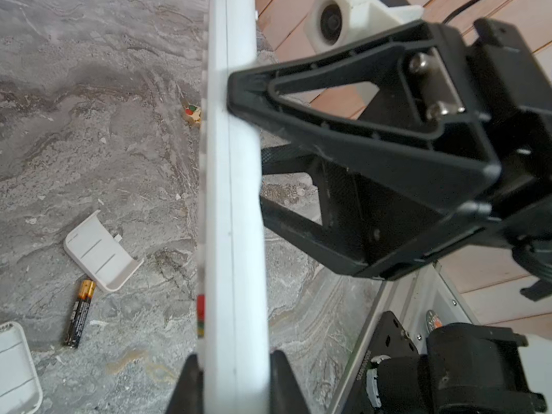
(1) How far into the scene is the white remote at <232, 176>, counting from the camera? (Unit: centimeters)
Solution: 10.2 centimeters
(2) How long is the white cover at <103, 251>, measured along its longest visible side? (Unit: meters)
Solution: 0.056 meters
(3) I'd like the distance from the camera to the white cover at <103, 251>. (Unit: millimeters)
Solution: 279 millimeters
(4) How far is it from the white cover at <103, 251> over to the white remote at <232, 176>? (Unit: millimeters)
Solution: 213 millimeters
